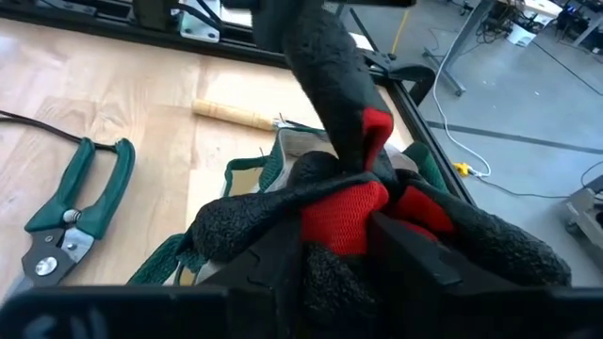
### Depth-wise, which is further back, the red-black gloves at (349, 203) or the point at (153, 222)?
point at (153, 222)

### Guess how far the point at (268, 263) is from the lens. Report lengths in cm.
6.7

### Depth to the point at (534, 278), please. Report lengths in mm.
81

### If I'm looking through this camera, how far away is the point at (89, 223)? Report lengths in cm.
21.9

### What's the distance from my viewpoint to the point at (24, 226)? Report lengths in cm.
21.9

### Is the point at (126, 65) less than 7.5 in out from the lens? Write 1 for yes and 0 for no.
0

